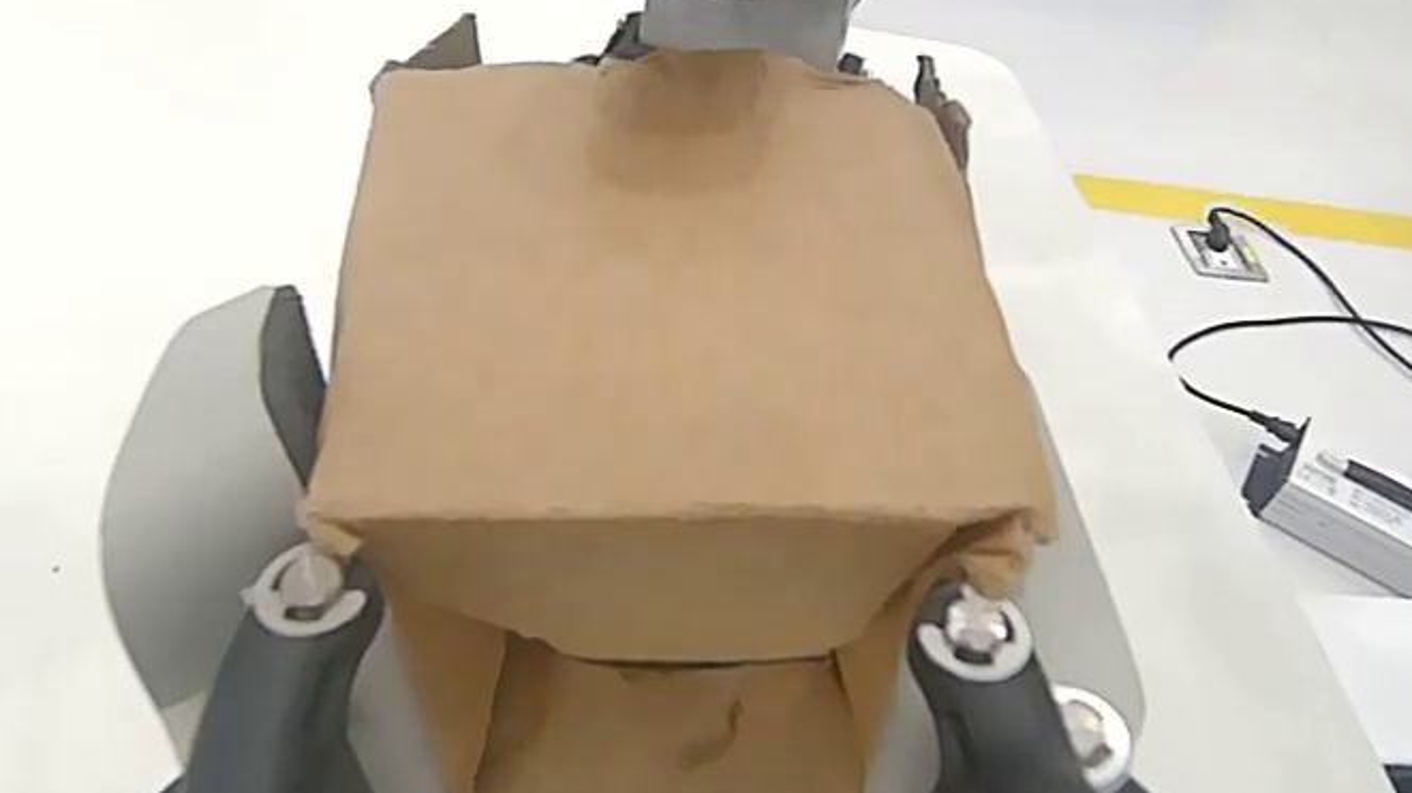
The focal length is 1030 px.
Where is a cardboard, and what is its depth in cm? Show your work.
Location: (674, 383)
Opposite edges: (318, 458), (1048, 477)
Span in the image = sqrt((1048 - 318)^2 + (477 - 458)^2) = 730 px
True span: about 7.1 cm
Depth = focal length * true span / span in the image = 1030 * 7.1 / 730 = 10.0 cm
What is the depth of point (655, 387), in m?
0.106
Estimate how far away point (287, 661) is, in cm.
8.5
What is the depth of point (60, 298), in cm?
34.1
